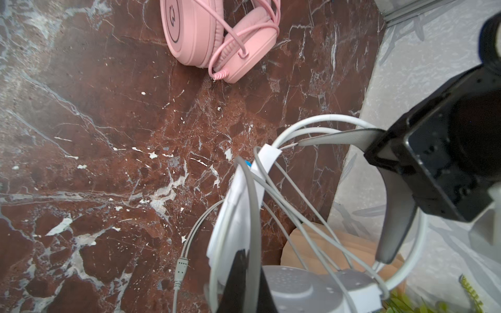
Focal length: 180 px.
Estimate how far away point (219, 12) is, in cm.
19.4
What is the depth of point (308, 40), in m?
0.396
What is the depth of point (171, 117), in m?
0.270
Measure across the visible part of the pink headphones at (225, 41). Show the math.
True span ≈ 14.6 cm
Opposite edges: (167, 41), (275, 41)
Span in the image = 275 - 167 = 108 px
